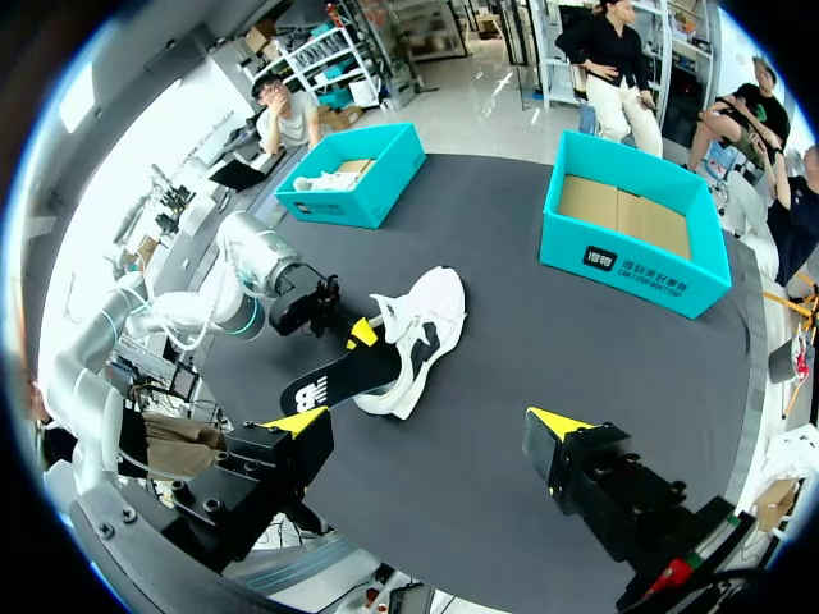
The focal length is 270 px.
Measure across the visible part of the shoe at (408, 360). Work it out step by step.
True size ≈ 26.2 cm
Edge pixels: (398, 417), (425, 274)
Size in pixels = √((425 - 398)² + (417 - 274)²) = 146 px
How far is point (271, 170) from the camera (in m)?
1.16
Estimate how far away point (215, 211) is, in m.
1.26
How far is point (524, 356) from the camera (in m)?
0.43
